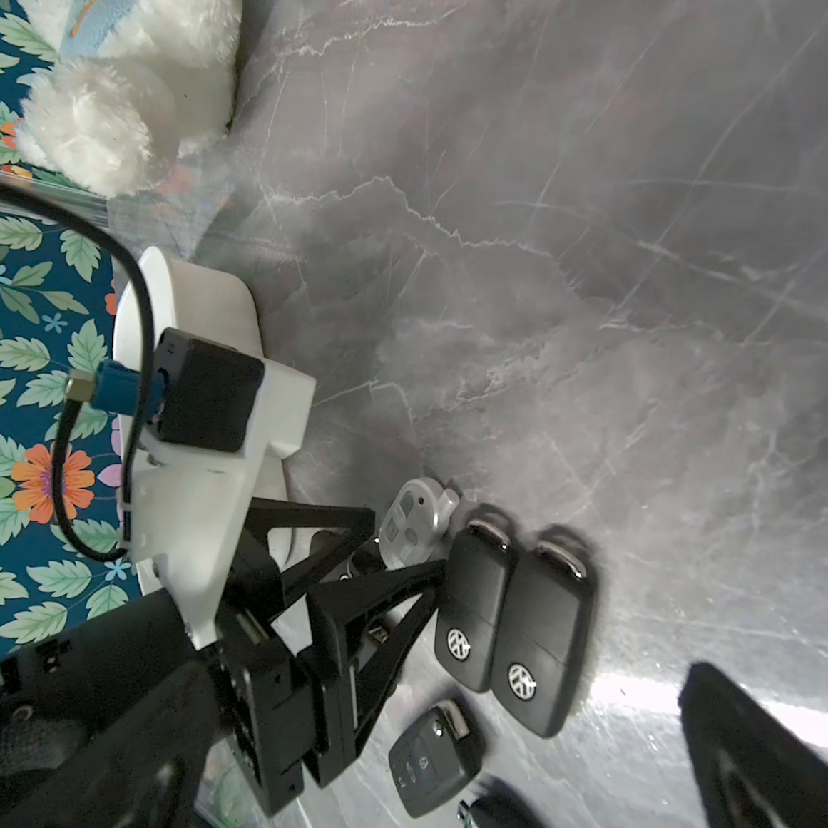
If the photo is rotated 90 degrees clockwise, which ends up farther left: the black car key @ x=547, y=610 or the white plush bear? -> the black car key
Seen from the wrist camera, should the robot steer its gripper left or right to approach the white plush bear? -> left
With depth measured from the camera, does `depth(the black car key @ x=547, y=610) < depth(the white plush bear)` hold? -> yes
The white plush bear lands on which side, right or left, if the image is flipped top-to-bottom? -> left
Would a stick that only spans the distance from the camera to the white plush bear be long enough to touch the black car key @ x=547, y=610 from the camera? -> yes
Is the black car key @ x=547, y=610 closer to the image's right edge than to its left edge? -> yes
